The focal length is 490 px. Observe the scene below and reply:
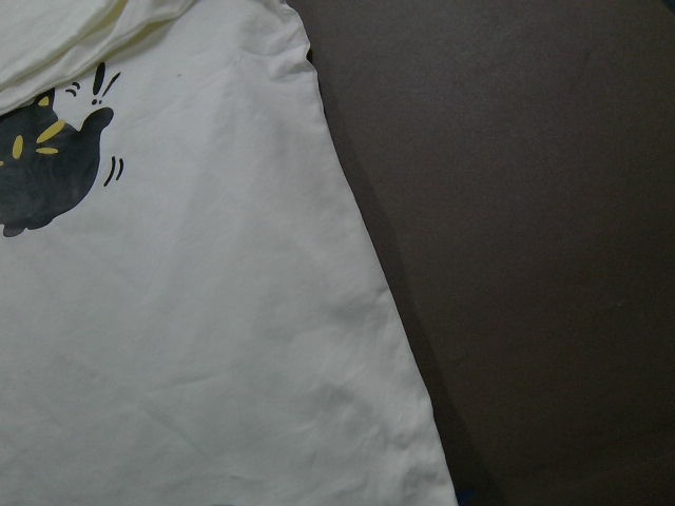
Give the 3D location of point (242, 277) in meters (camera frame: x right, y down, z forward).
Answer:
(-0.054, 0.015, 0.273)

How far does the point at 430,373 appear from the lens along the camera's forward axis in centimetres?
22.9

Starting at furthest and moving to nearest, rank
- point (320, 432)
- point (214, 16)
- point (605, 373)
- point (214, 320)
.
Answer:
1. point (214, 16)
2. point (214, 320)
3. point (320, 432)
4. point (605, 373)

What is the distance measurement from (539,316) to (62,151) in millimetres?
337

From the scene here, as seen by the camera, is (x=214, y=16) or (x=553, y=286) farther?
(x=214, y=16)

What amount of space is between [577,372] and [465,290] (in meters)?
0.059

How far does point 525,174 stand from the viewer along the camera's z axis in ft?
0.782

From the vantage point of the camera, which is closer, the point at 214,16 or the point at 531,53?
the point at 531,53

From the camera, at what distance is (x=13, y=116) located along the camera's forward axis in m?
0.386

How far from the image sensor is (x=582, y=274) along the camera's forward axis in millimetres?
218

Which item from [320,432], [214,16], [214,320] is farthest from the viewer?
[214,16]

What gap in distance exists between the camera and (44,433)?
291mm

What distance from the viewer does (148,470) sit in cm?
26.3

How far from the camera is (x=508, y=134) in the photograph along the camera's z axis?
247 millimetres

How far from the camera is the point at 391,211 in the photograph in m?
0.258

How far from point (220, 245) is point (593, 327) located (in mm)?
196

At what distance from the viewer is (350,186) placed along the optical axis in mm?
270

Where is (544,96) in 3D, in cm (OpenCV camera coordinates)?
(10.4, -7.8, 24.6)

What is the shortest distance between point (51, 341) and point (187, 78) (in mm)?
193

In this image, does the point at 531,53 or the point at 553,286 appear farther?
the point at 531,53

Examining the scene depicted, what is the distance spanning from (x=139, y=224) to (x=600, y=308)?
0.861ft

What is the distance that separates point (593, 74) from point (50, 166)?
0.355 m

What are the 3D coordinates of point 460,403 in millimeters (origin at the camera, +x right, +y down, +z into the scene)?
(55, 69, 221)
